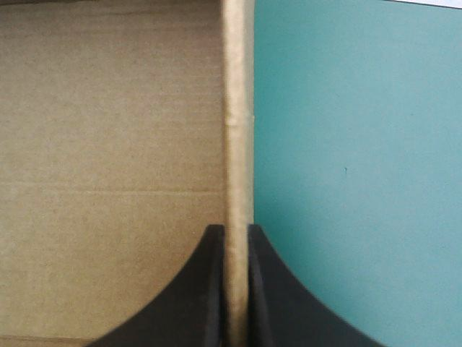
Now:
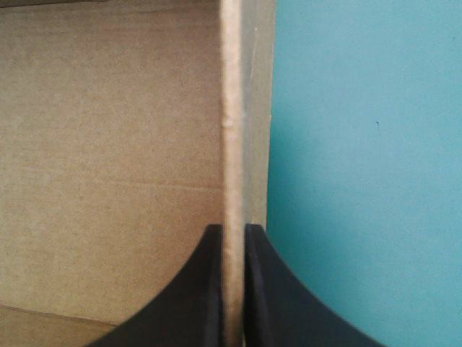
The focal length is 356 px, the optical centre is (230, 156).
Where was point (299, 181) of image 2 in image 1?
[282, 203]
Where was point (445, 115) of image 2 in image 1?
[397, 170]
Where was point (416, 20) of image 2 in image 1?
[385, 99]
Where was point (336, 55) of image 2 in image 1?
[323, 115]
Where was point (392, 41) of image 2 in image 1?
[366, 111]
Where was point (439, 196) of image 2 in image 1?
[386, 230]
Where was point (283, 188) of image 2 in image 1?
[270, 207]
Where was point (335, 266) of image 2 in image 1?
[299, 272]
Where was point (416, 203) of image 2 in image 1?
[367, 233]
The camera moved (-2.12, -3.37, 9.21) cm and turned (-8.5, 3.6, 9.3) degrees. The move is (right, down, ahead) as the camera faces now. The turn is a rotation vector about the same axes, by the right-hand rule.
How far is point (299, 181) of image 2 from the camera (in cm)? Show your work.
Same point in image 1: (282, 203)
Lens distortion: small
Corrected for the turn = (282, 203) rotated by (8.5, -3.6, -9.3) degrees = (262, 143)
Disparity in y = 143 - 181 = -38 px
Pixels from centre = 143 - 156 = -13 px
Depth = (focal length × move down - pixels from centre × move ahead) / disparity = (356 × (-3.37) - (-13) × 9.21) / (-38) = (-1199.72 - (-119.73)) / (-38) = -1079.99 / (-38) = 28.4 cm
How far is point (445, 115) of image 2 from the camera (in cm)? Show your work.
Same point in image 1: (397, 170)
Lens distortion: small
Corrected for the turn = (397, 170) rotated by (8.5, -3.6, -9.3) degrees = (368, 93)
Disparity in x = 368 - 445 = -77 px
Pixels from centre = 368 - 230 = 138 px
Depth = (focal length × move right - pixels from centre × move ahead) / disparity = (356 × (-2.12) - 138 × 9.21) / (-77) = (-754.72 - 1270.98) / (-77) = -2025.7 / (-77) = 26.3 cm
